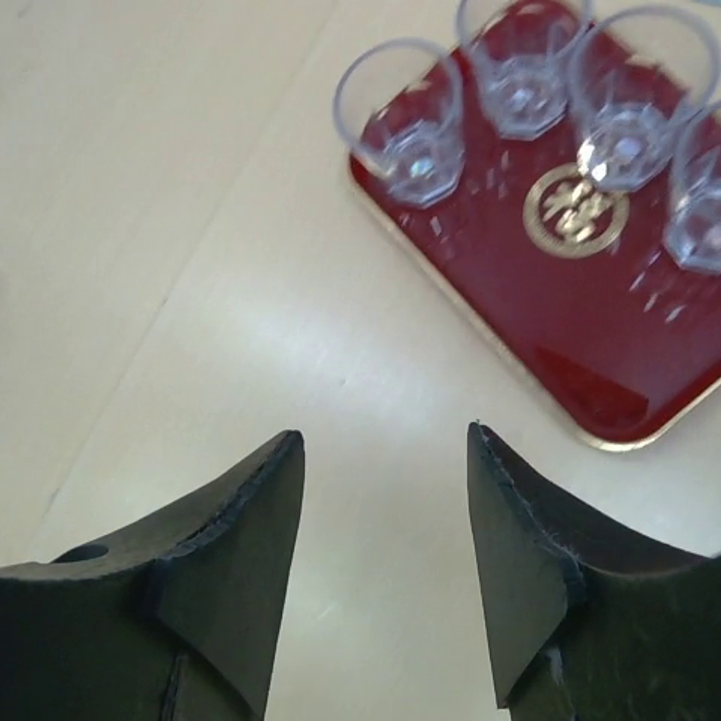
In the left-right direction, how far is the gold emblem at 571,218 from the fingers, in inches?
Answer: 3.8 inches to the right
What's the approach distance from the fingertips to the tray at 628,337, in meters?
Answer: roughly 0.126 meters
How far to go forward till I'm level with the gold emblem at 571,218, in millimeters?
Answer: roughly 190 millimeters
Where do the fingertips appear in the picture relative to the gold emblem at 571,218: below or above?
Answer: below
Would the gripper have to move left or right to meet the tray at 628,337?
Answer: right
